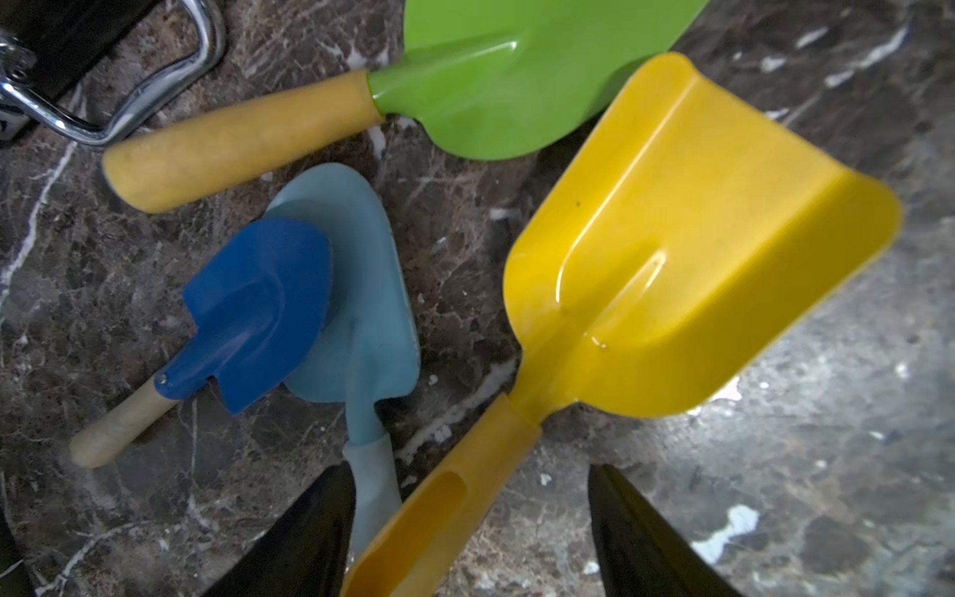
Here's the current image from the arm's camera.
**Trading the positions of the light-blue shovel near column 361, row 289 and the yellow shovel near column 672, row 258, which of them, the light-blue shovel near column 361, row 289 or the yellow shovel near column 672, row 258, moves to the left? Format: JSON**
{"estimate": "the yellow shovel"}

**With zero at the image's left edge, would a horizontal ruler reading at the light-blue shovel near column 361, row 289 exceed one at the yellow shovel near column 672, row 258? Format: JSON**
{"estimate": "no"}

